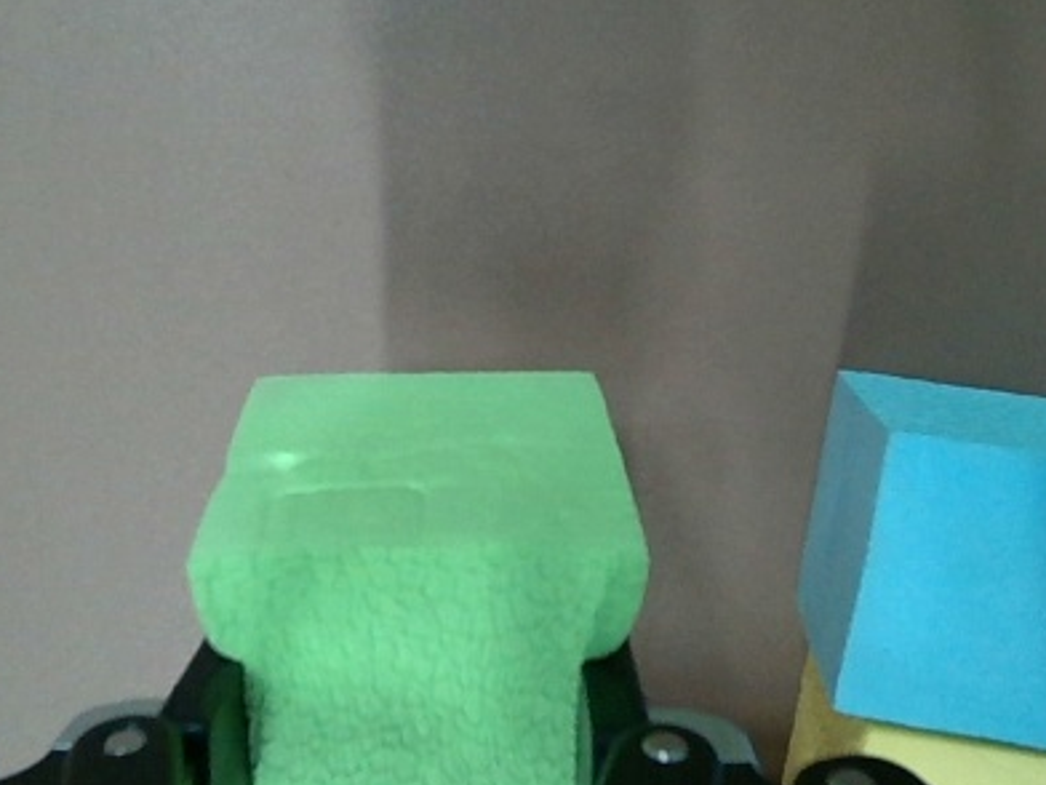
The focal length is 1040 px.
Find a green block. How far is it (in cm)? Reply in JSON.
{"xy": [420, 540], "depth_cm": 13.5}
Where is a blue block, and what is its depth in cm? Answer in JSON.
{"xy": [996, 548], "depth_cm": 19.9}
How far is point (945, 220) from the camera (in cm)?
24.7
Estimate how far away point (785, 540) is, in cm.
26.2
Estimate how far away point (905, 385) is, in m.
0.246
